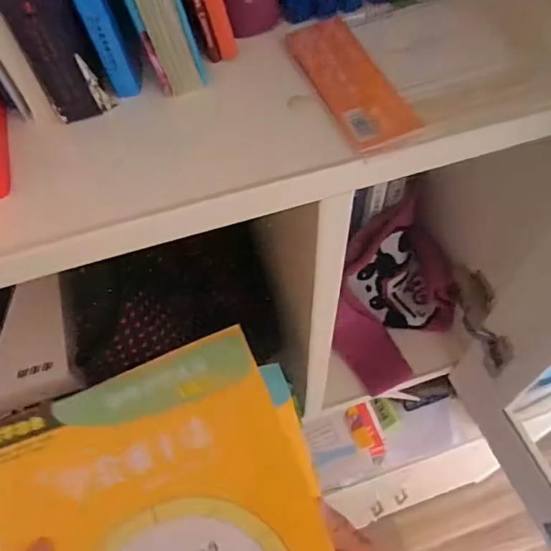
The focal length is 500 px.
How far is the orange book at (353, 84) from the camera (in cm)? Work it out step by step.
Endpoints: (304, 27), (393, 142)
Physical size: about 7.8 cm
Size in the image = sqrt((393 - 304)^2 + (142 - 27)^2) = 145 px
Depth = focal length * physical size / size in the image = 500 * 7.8 / 145 = 26.9 cm
